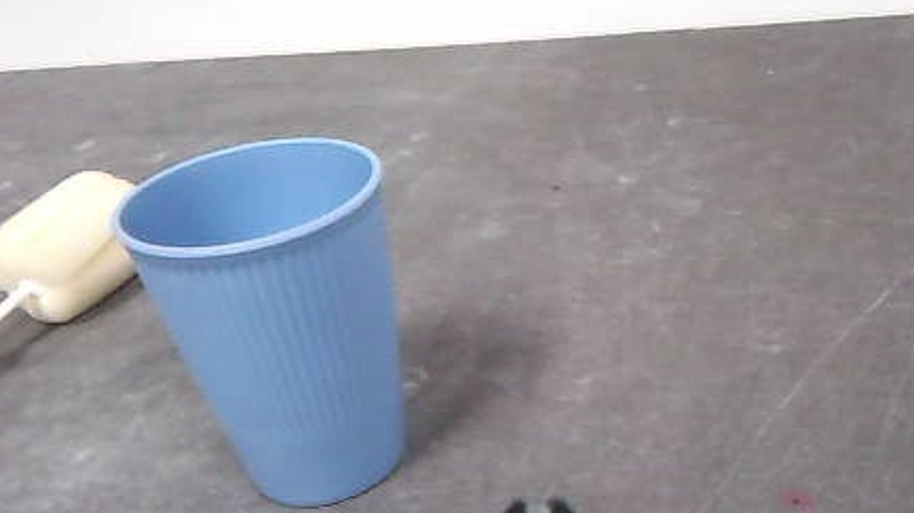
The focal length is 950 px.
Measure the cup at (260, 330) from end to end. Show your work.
Physical size ≈ 12.0 cm
Opposite edges: (242, 147), (277, 500)
Size in pixels = sqrt((277 - 242)^2 + (500 - 147)^2) = 355 px
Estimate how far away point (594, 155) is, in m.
0.550
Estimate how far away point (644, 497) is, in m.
0.308
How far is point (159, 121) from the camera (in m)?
0.704
